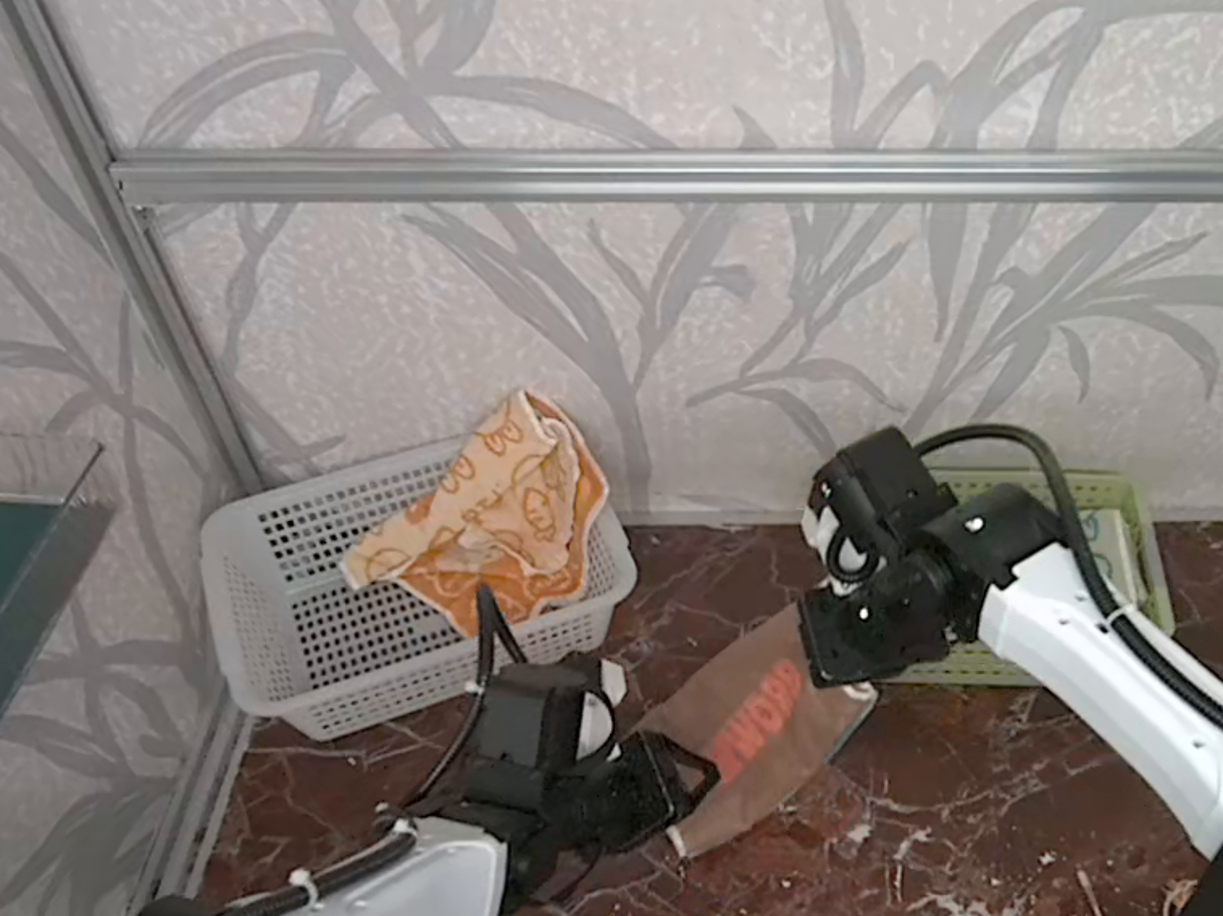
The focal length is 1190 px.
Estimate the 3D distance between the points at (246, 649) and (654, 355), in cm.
45.5
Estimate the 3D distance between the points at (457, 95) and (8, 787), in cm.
63.1
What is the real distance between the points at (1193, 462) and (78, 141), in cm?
105.0
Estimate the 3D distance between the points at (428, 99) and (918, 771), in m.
0.69
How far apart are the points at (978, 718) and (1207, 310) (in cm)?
43.6
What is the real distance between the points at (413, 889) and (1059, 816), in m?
0.61
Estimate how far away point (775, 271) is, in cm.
106.9
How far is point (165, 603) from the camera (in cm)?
109.9
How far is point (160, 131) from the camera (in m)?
0.96
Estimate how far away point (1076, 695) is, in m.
0.64
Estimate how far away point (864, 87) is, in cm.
94.4
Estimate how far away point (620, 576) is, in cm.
107.7
